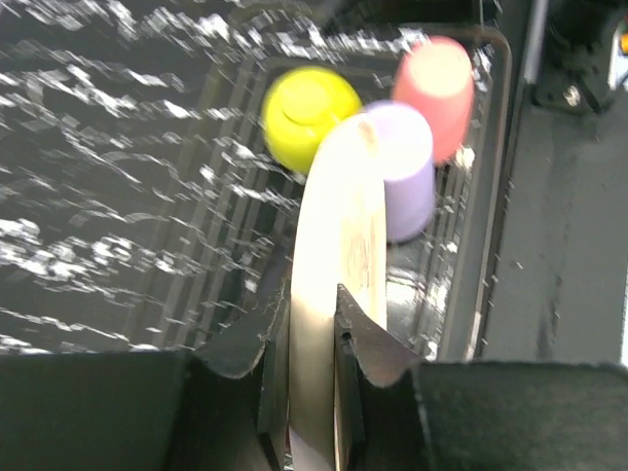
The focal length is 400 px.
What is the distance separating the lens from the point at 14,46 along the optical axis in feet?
1.85

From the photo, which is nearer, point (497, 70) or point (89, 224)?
point (497, 70)

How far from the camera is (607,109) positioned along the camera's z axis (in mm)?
415

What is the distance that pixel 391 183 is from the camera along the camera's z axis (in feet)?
0.92

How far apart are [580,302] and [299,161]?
0.30 metres

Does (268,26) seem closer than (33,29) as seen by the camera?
Yes

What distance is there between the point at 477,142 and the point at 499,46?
124 millimetres

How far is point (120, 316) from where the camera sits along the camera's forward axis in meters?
0.44

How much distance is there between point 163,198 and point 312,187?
1.226 feet

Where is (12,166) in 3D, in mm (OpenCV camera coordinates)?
(-389, -90, 516)

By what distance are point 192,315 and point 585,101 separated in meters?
0.48

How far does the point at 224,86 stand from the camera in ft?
1.63

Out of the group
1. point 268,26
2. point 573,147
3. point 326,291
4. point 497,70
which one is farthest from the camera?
point 268,26

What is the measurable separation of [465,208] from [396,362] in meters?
0.38

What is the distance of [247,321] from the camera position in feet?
0.33

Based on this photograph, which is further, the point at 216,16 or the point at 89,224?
the point at 216,16

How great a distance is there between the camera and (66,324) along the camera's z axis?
452 millimetres

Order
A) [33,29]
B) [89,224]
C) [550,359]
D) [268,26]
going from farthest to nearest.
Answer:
[33,29] > [268,26] > [89,224] > [550,359]

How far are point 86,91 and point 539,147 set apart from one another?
558 mm

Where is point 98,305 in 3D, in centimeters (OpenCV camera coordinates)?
(-24.3, 7.9, 45.1)

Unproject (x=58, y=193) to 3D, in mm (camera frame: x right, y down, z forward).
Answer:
(-317, -52, 496)

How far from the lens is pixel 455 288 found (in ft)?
1.31

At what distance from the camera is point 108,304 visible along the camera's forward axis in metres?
0.45
